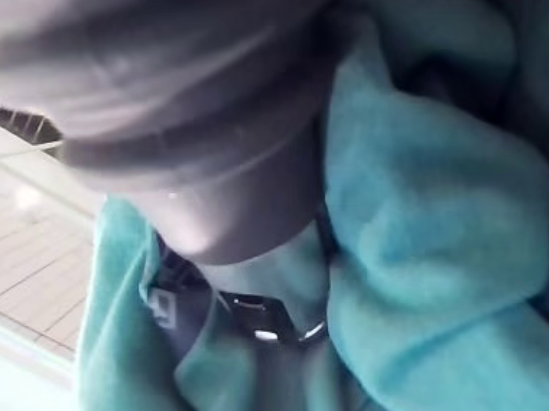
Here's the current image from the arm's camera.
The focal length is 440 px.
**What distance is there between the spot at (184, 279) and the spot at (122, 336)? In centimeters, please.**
1.8 cm

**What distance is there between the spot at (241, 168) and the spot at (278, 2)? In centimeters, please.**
2.5 cm

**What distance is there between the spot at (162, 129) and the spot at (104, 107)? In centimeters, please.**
0.8 cm

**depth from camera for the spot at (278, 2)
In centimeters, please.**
6.4 cm

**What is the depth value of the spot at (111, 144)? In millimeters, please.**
70 mm

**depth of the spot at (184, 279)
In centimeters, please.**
8.6 cm

